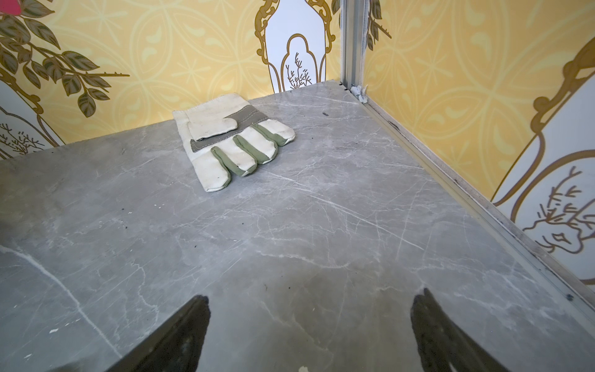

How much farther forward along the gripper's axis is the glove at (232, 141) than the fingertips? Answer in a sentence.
To be level with the glove at (232, 141), the gripper must still advance 24.9 cm.

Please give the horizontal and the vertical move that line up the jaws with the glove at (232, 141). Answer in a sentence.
The sideways and vertical offset from the gripper's axis to the glove at (232, 141) is 11.1 cm left and 0.4 cm up.

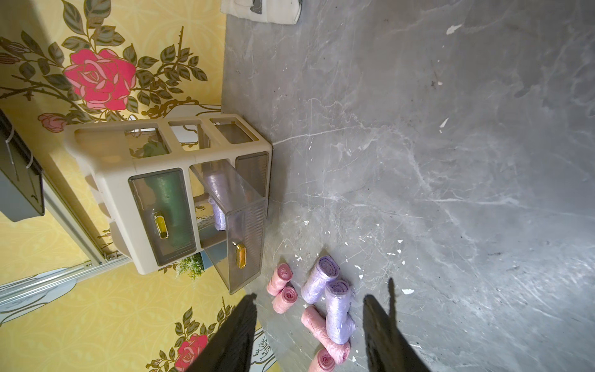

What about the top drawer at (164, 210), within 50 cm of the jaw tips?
yes

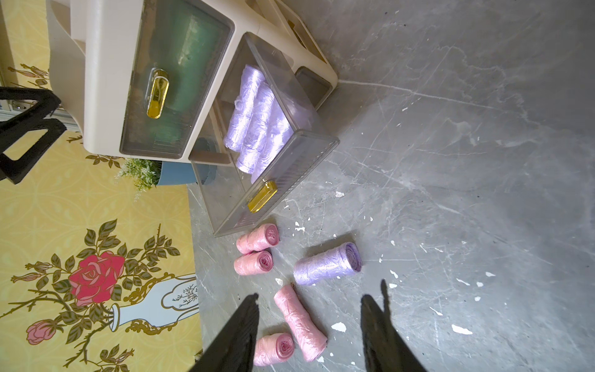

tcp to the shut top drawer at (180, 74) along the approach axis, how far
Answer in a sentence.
Along the tool axis, the shut top drawer at (180, 74) sits beyond the tool tip by 17.4 cm.

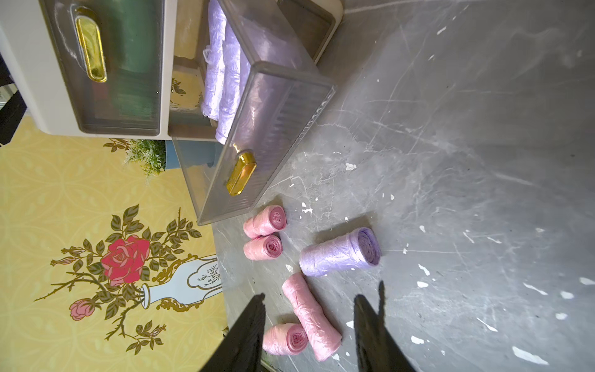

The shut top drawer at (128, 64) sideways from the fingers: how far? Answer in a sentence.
The off-center distance of the shut top drawer at (128, 64) from the gripper centerline is 15.6 cm left.

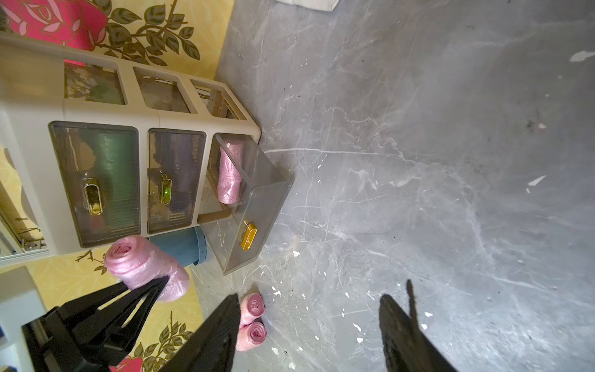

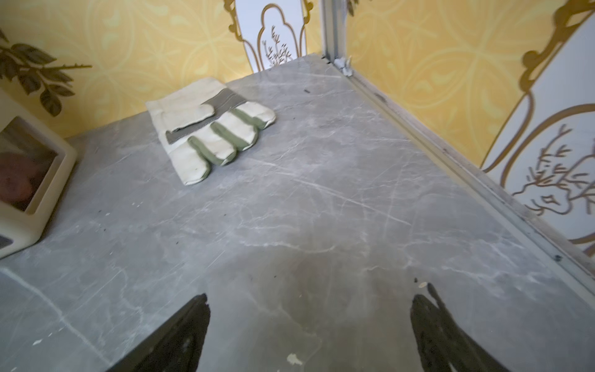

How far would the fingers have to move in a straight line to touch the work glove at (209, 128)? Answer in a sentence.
The work glove at (209, 128) sits 27.3 cm from the gripper's fingertips.

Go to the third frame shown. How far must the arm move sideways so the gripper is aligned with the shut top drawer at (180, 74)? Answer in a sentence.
Centering the tool tip on the shut top drawer at (180, 74) calls for a sideways translation of 12.7 cm left.

